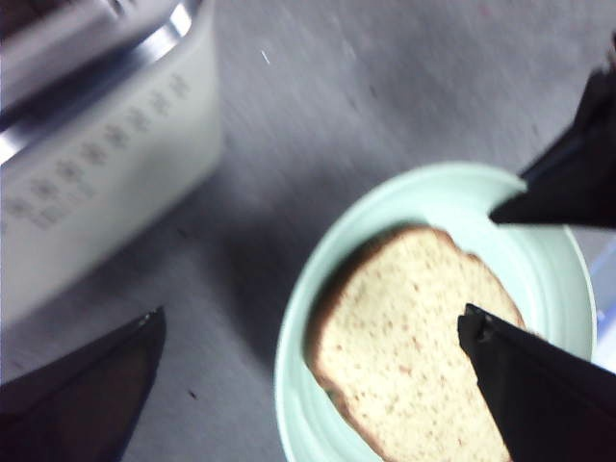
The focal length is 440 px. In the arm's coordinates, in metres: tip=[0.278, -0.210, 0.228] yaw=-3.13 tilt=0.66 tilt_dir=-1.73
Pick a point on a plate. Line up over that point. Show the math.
Plate: at (451, 192)
Spot straight below the gripper: (297, 332)
Gap right in the image ≈ 0.073 m
Gap up in the image ≈ 0.066 m
Image right, in the arm's axes = (cos(yaw), sin(yaw)) = (cos(-3.13), sin(-3.13)) = (-1.000, -0.012)
Image up, in the arm's axes = (-sin(yaw), cos(yaw)) = (0.012, -1.000)
Move = gap right × image right + gap up × image up = 0.073 × (-1.000, -0.012) + 0.066 × (0.012, -1.000) = (-0.072, -0.067) m
New position = tip + move = (0.278, -0.210) + (-0.072, -0.067) = (0.206, -0.277) m
Distance to move = √((-0.072)² + (-0.067)²) = 0.098 m
Lined up to begin with (within 0.02 m)? 0.098 ≥ 0.02, so no
